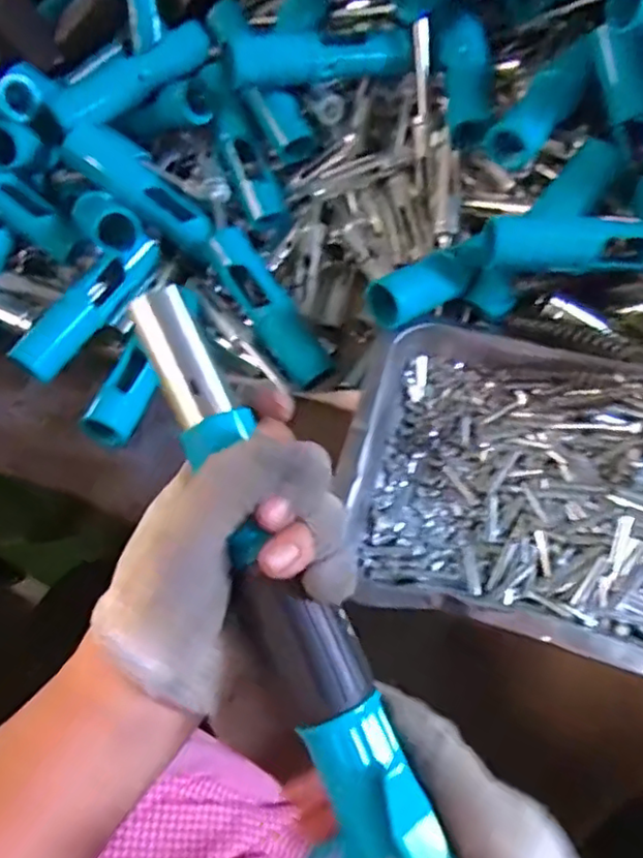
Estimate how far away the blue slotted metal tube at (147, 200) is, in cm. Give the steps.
Edges: (70, 130), (210, 237)
Physical size ≈ 12.4 cm
Apparent size = sqrt((210 - 70)^2 + (237 - 130)^2) = 176 px
Focal length ≈ 650 px
Depth = focal length * physical size / apparent size = 650 * 12.4 / 176 = 45.8 cm
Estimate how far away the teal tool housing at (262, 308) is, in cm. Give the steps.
Edges: (216, 230), (317, 382)
Physical size ≈ 12.0 cm
Apparent size = sqrt((317 - 216)^2 + (382 - 230)^2) = 182 px
Depth = focal length * physical size / apparent size = 650 * 12.0 / 182 = 42.9 cm
